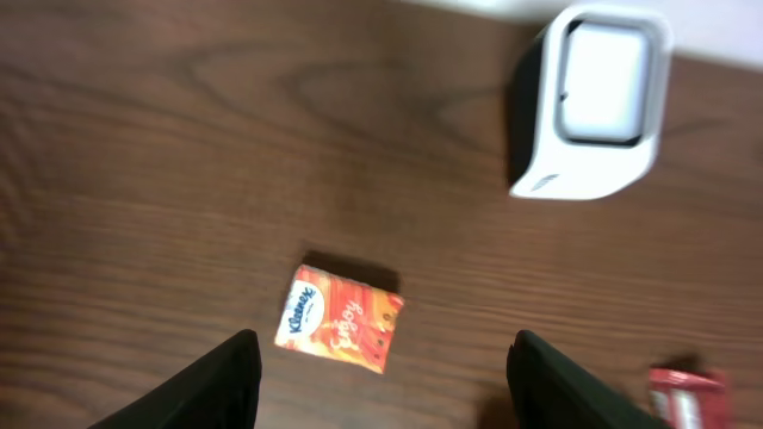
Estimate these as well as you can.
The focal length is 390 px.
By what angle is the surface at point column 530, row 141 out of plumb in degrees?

7 deg.

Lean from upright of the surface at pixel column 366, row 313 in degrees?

76 deg.

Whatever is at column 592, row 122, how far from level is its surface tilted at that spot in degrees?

18 deg.

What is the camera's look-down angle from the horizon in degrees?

77 deg.

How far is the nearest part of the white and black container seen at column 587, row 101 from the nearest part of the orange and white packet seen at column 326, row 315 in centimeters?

12 cm.

